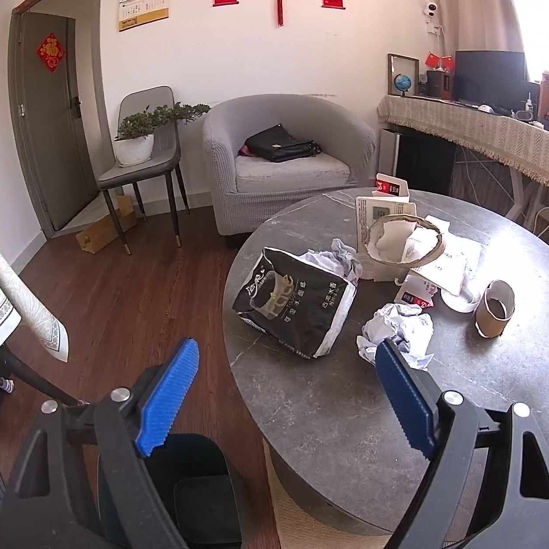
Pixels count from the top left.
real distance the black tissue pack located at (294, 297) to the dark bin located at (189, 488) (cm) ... 60
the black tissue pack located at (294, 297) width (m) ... 0.07
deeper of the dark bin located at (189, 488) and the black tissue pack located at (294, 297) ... dark bin
